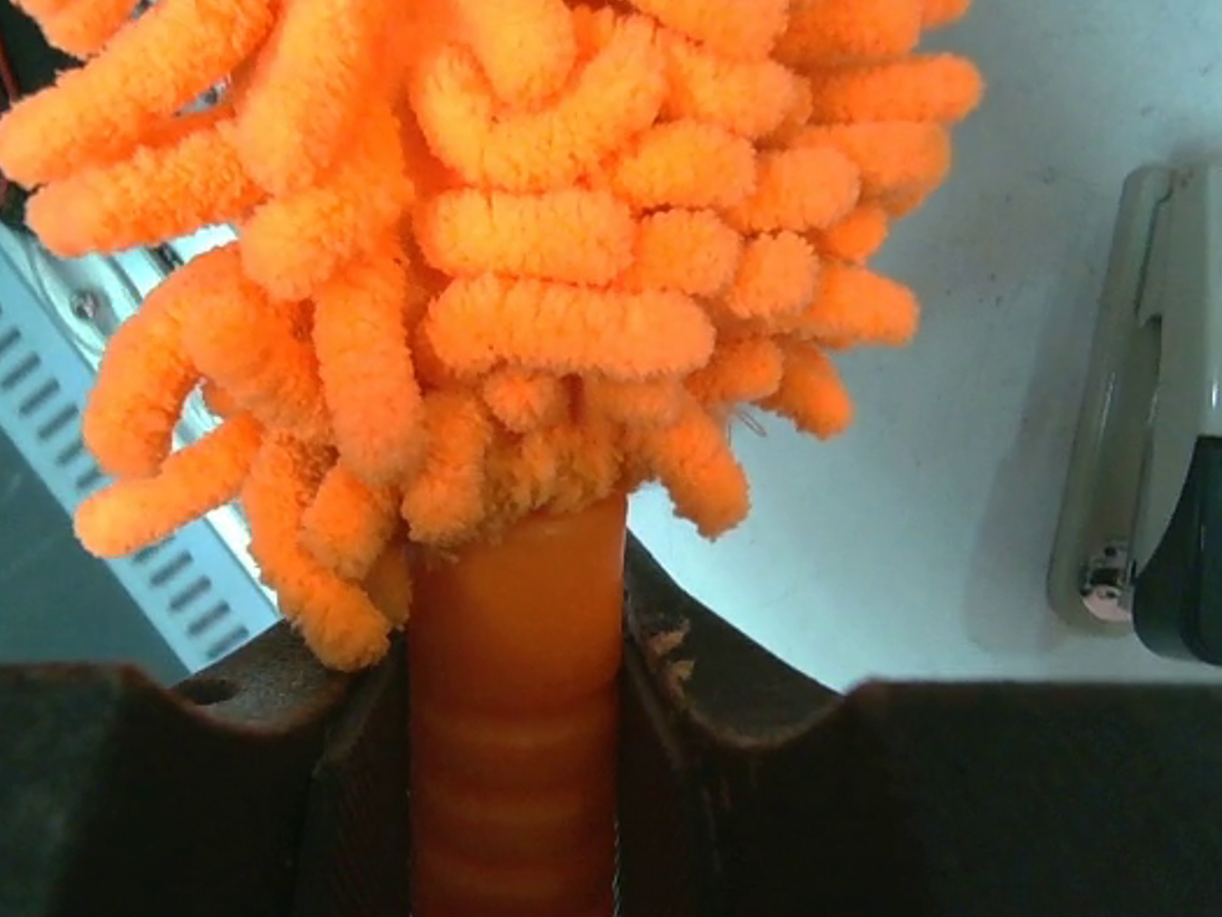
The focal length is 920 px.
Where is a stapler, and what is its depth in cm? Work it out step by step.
Position in the image: (1164, 548)
Edges: (1161, 168), (1161, 652)
Size in the image = 652 − 168 = 484 px
True size ≈ 15.1 cm
Distance from the camera = focal length × true size ÷ size in the image = 920 × 15.1 ÷ 484 = 28.7 cm
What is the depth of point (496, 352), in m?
0.079
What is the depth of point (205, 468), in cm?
8.9
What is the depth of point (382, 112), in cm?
7.8
